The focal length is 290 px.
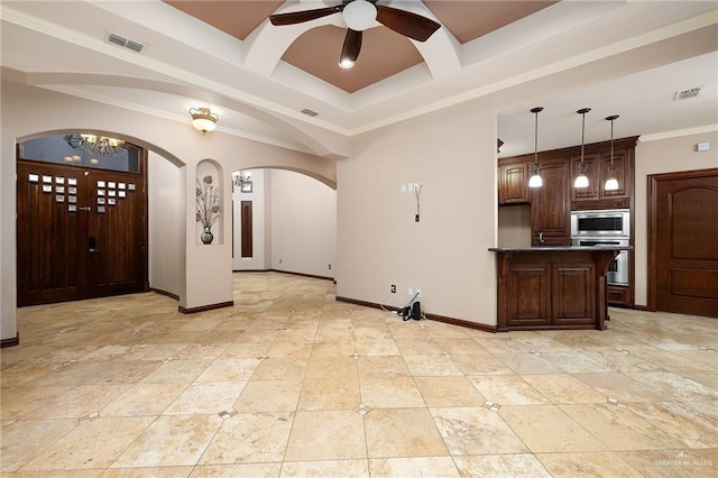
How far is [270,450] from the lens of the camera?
1.70 m

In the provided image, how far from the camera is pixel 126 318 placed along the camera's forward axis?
14.6 ft

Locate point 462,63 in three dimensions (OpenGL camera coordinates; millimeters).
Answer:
(1143, 1934, -3236)

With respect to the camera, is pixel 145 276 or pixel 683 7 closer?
pixel 683 7

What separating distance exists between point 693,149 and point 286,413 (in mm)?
6773

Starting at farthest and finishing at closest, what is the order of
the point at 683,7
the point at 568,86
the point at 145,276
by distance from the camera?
the point at 145,276 > the point at 568,86 > the point at 683,7

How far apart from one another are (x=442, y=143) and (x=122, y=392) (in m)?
4.34

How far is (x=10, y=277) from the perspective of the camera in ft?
10.6

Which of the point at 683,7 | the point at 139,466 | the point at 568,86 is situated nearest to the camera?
the point at 139,466

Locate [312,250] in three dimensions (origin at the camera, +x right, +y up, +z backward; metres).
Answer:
(-1.39, -0.35, -8.74)

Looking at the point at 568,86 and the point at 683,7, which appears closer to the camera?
the point at 683,7

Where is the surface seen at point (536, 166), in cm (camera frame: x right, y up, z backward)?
(252, 102, -416)

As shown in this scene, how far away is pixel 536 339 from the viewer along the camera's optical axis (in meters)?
3.47

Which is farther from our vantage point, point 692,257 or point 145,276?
point 145,276

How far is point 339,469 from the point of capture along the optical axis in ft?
5.10

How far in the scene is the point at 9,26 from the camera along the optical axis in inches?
91.3

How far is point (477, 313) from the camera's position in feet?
12.5

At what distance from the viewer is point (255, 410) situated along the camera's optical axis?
2.08 m

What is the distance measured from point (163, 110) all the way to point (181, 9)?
2.07 m

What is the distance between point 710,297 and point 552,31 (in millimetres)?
4880

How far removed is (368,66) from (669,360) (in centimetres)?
450

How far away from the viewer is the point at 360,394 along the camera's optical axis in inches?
89.9

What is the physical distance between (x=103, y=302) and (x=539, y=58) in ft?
25.3
